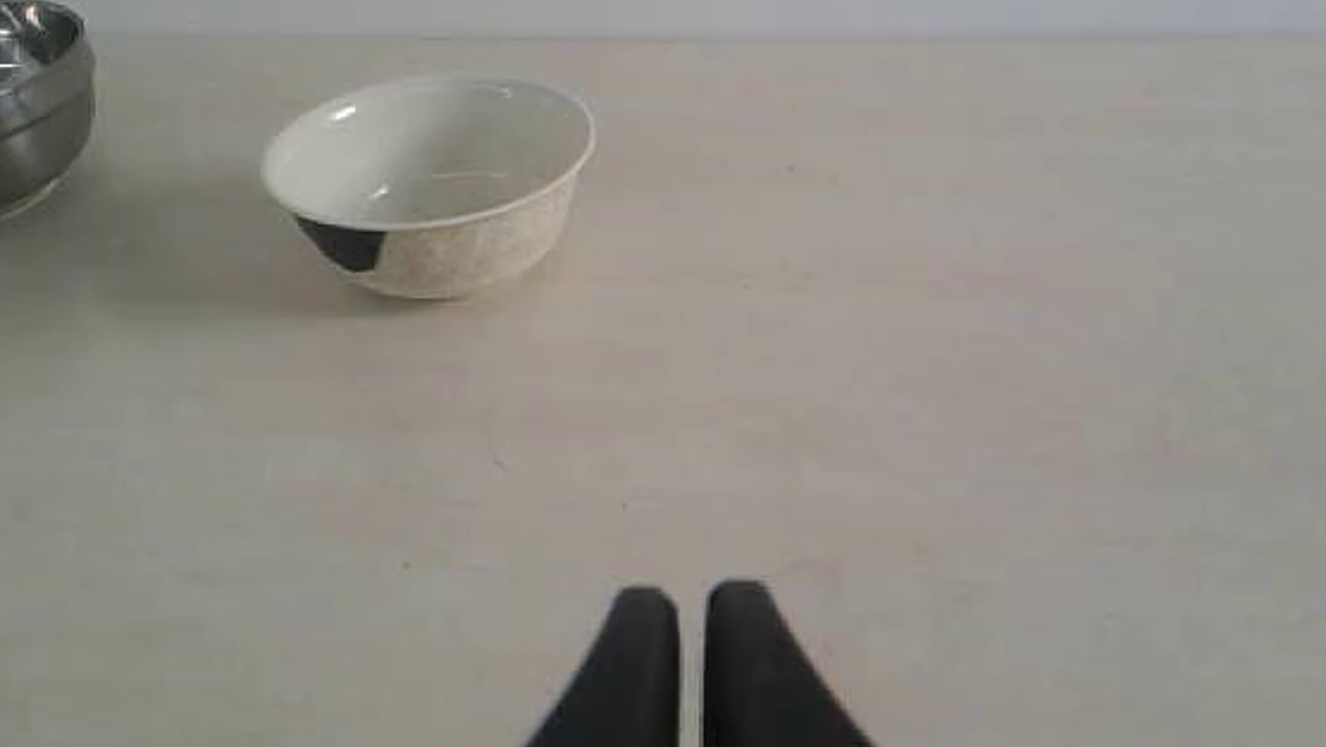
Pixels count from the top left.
### What's the actual width across the small cream-white bowl?
My estimate is 11.1 cm.

### What's the distance from my viewpoint to the small cream-white bowl?
50.3 cm from the camera.

